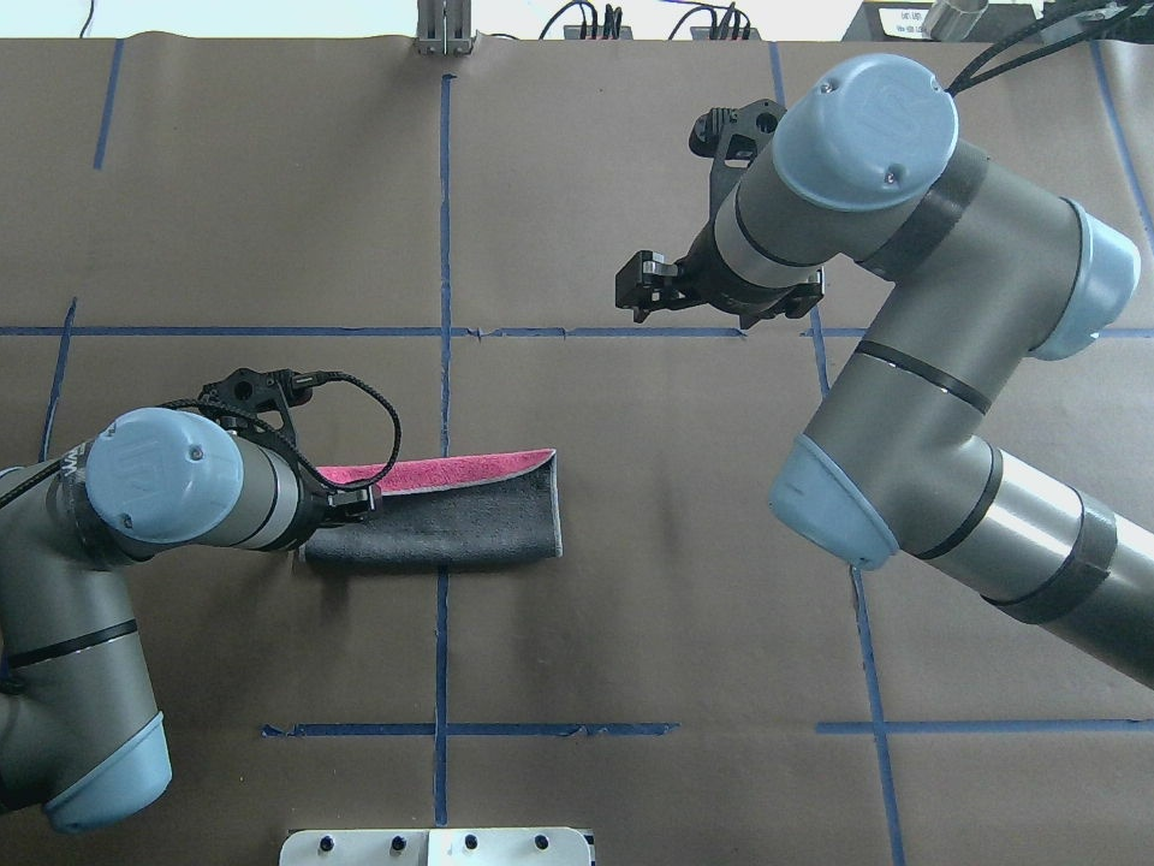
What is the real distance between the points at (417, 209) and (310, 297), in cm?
16.0
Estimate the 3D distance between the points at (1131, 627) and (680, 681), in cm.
38.4
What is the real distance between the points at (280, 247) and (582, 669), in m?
0.551
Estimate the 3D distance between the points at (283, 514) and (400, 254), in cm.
43.0
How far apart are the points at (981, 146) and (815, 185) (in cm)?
73.2
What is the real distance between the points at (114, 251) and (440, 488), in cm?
45.8
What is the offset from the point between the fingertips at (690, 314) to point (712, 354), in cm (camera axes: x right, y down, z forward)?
6.8, 1.9, 16.8
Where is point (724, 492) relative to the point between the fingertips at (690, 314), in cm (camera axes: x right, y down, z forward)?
6.4, 16.2, 11.2
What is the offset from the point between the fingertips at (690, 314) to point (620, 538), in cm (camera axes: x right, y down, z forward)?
-4.3, 20.5, 9.4
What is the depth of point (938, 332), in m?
0.436
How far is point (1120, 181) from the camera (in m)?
0.974
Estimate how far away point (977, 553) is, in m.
0.449
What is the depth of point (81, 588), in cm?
50.6
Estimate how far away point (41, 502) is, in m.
0.498
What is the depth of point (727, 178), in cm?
57.5
